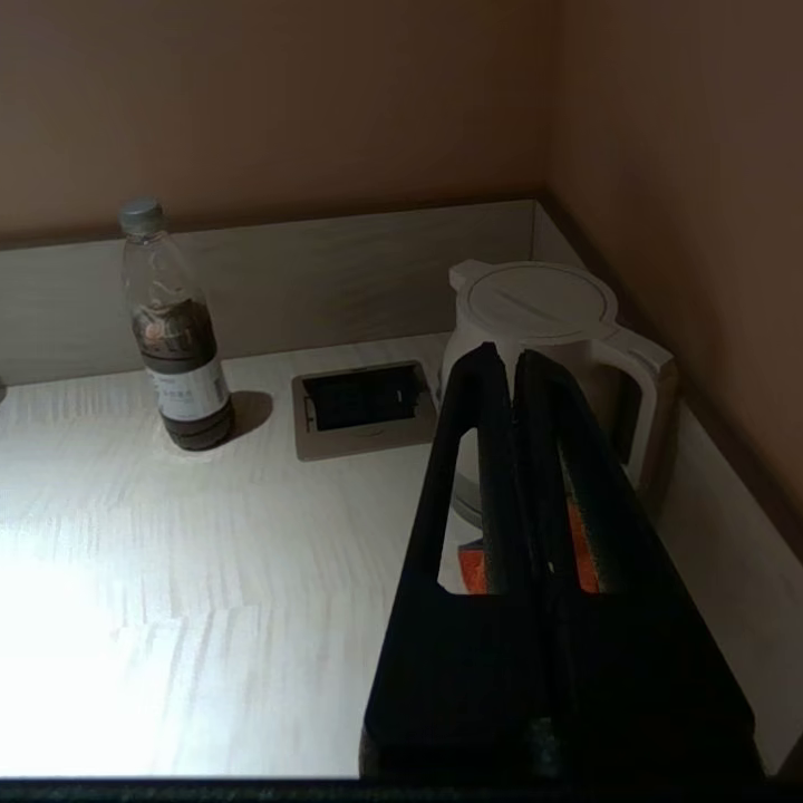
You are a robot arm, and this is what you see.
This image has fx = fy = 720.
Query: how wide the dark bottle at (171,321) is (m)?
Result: 0.060 m
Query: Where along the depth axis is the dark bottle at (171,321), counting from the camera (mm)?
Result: 587 mm
